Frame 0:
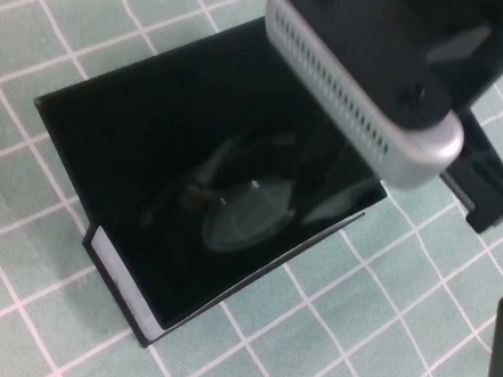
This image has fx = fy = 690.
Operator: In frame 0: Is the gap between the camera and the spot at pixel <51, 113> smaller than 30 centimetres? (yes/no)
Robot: No
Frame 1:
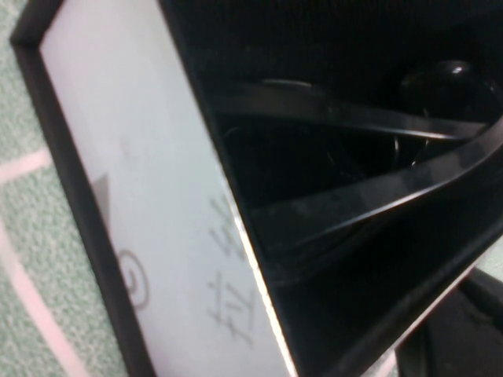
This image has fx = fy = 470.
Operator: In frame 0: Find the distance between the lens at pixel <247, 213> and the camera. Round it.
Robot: I'd say 37 centimetres.
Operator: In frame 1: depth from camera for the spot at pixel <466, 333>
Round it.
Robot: Estimated at 8 centimetres.
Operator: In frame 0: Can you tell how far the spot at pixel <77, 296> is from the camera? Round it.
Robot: I'd estimate 37 centimetres.
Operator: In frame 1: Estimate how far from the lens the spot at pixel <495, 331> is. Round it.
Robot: Approximately 8 centimetres.
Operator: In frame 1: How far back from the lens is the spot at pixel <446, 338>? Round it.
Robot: The spot at pixel <446, 338> sits about 7 centimetres away.
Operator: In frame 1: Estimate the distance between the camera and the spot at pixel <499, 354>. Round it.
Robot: I'd say 7 centimetres.
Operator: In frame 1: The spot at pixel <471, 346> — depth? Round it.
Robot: 7 centimetres or so.
